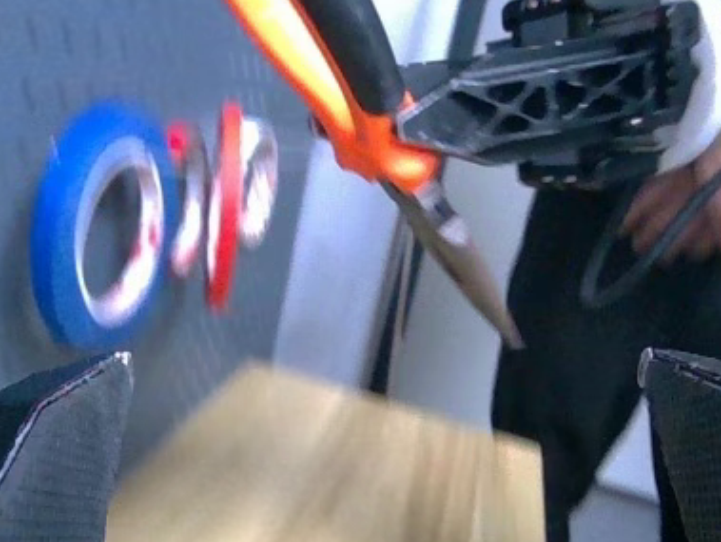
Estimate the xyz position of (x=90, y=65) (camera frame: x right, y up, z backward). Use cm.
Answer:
(-13.0, 9.9, -36.0)

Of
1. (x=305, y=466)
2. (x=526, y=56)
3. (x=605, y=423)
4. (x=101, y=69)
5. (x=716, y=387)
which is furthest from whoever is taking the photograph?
(x=605, y=423)

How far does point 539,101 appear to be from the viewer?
0.205 metres

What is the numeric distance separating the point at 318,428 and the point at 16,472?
21.68 inches

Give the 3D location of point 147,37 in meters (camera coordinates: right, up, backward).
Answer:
(-0.115, 0.126, -0.404)

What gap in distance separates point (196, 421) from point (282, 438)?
6.7 centimetres

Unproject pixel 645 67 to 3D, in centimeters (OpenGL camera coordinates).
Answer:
(7.7, 5.5, -21.1)

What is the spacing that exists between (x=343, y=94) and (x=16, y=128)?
19.8 cm

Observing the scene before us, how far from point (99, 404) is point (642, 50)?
178 millimetres

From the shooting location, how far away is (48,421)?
0.076 m

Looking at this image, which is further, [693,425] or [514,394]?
[514,394]

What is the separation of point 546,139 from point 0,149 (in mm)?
222

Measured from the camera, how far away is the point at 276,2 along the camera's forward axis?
0.166 metres

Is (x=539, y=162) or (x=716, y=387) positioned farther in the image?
(x=539, y=162)

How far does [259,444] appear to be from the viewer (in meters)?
0.558

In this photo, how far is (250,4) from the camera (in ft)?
0.550

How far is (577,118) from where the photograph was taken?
209 millimetres

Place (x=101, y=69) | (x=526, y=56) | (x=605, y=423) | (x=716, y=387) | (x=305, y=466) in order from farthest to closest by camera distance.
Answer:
1. (x=605, y=423)
2. (x=305, y=466)
3. (x=101, y=69)
4. (x=526, y=56)
5. (x=716, y=387)

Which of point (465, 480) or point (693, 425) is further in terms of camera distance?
point (465, 480)

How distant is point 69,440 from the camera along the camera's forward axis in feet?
0.267

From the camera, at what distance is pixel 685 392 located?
0.097m

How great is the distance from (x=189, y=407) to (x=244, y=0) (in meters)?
0.443

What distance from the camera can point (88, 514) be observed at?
8.6 centimetres
